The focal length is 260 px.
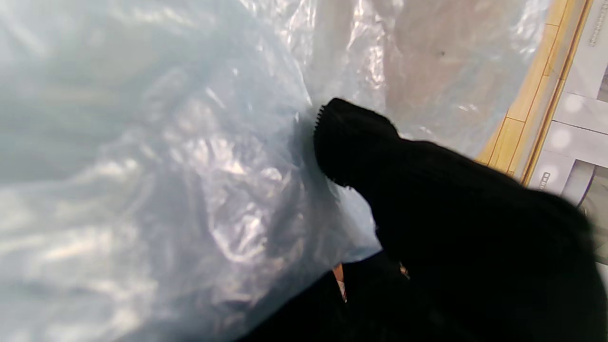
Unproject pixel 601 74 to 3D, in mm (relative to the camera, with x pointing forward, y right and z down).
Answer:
(362, 428, -137)

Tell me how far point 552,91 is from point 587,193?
152 millimetres

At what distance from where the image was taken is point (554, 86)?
37.3cm

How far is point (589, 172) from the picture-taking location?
1.157 ft

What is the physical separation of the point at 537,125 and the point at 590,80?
0.097 metres

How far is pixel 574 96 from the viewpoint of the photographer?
1.182ft

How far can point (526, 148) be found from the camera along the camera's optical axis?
37.4cm

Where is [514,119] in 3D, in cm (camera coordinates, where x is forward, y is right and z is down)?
(38.1, 31.3, -7.5)

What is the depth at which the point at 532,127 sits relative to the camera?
37.4cm

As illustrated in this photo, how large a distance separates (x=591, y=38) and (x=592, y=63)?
3.8cm

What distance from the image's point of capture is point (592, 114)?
1.157 feet

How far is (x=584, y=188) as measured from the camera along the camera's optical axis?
354mm

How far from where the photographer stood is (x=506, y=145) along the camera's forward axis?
382 mm
